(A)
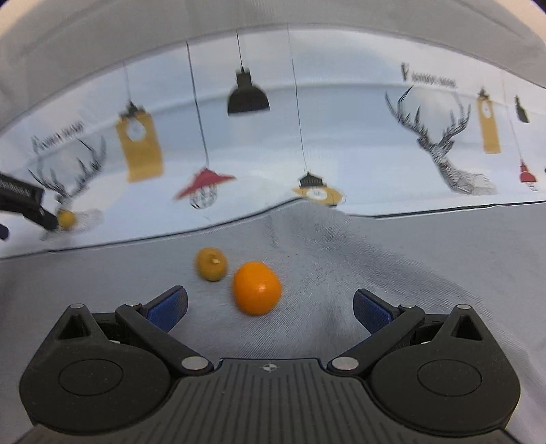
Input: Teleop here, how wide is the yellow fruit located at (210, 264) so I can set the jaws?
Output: 2.7 cm.
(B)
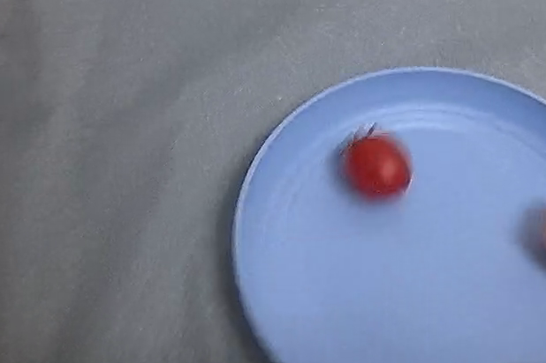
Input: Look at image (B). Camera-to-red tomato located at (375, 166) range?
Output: 29.7 cm.
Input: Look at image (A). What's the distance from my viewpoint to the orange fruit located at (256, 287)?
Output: 16.6 cm.
